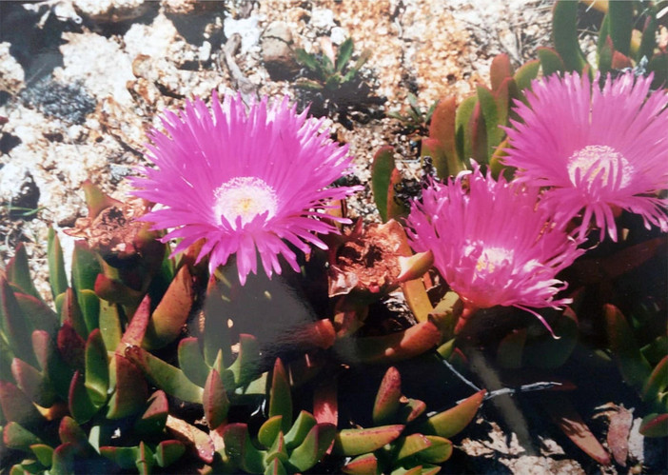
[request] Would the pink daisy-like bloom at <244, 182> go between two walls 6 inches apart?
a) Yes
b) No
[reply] a
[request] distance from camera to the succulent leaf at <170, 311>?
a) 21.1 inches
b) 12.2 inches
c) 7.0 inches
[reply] b
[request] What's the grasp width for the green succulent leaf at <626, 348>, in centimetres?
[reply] 0.9 centimetres
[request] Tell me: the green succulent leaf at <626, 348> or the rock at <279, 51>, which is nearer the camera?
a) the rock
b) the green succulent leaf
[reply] b
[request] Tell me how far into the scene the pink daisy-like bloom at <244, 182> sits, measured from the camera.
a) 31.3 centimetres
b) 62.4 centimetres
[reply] a
